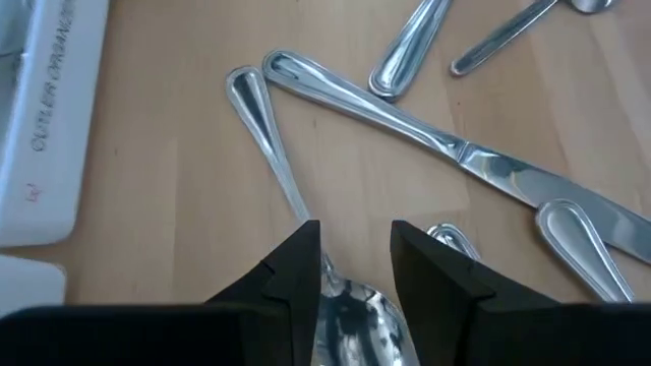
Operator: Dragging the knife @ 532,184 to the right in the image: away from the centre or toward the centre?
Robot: away from the centre
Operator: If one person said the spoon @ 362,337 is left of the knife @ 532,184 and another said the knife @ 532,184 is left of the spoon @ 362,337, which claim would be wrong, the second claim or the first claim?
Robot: the second claim
